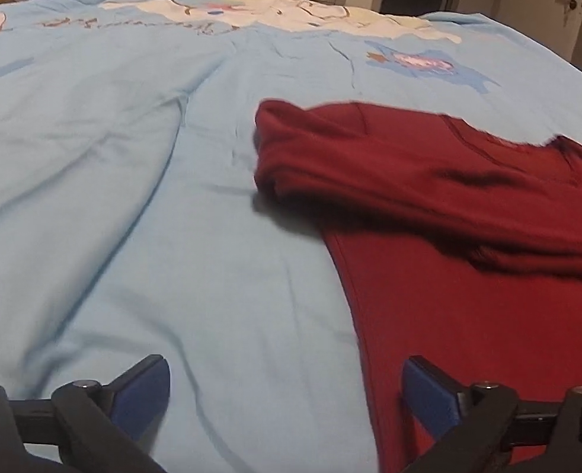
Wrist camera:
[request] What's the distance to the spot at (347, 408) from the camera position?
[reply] About 0.165 meters.
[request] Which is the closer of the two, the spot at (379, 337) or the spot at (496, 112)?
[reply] The spot at (379, 337).
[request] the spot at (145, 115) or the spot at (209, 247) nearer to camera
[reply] The spot at (209, 247).
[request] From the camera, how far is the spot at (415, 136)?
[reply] About 0.385 meters.
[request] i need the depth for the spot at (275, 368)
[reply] About 0.177 meters.
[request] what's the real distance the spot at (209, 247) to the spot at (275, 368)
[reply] About 0.086 meters.
